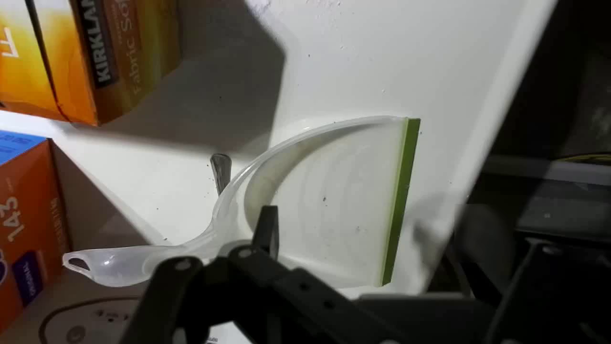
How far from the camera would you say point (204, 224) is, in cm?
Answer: I'd estimate 39.8 cm.
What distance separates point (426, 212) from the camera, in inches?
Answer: 14.5 in or so.
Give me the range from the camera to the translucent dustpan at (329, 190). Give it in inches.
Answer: Around 14.2 in.
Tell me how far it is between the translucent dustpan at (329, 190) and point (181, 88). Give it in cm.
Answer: About 17.3 cm apart.
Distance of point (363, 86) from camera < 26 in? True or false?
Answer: True
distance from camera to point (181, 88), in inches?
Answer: Looks like 12.6 in.
